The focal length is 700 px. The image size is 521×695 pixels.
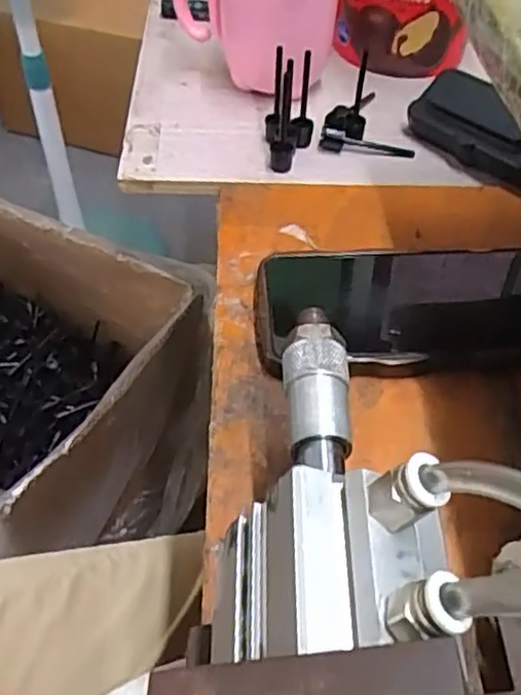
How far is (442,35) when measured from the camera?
19.70 inches

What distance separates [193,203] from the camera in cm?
142.3

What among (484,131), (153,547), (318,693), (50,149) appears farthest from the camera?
(50,149)

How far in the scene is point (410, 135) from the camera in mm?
477

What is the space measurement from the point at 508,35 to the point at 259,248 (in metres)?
0.171

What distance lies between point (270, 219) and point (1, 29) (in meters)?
1.376

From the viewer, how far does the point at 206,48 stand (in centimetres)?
51.9

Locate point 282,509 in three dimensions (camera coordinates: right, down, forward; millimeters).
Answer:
(6, 45, 195)

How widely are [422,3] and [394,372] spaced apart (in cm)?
29.4

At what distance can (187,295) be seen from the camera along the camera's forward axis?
0.759m

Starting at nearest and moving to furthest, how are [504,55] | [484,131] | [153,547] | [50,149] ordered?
[504,55] → [484,131] → [153,547] → [50,149]

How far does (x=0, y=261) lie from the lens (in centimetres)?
101.1

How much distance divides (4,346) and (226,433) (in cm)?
73.6

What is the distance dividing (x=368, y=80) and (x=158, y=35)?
0.577ft

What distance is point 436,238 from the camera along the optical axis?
409mm

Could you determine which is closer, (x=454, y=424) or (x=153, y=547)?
(x=454, y=424)

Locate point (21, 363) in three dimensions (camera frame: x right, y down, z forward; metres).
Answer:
(-0.319, 0.021, 0.951)

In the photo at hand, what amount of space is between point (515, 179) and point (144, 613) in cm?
36.0

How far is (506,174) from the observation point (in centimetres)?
43.3

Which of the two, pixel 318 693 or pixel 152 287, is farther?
pixel 152 287

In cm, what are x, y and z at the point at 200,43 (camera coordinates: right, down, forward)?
(-4.4, -22.4, 51.6)

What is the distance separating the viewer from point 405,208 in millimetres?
419

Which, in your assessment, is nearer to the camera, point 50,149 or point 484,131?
point 484,131
